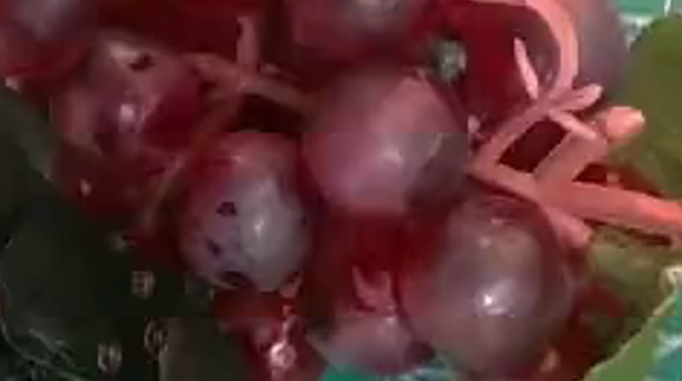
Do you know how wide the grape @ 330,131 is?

Around 16 millimeters

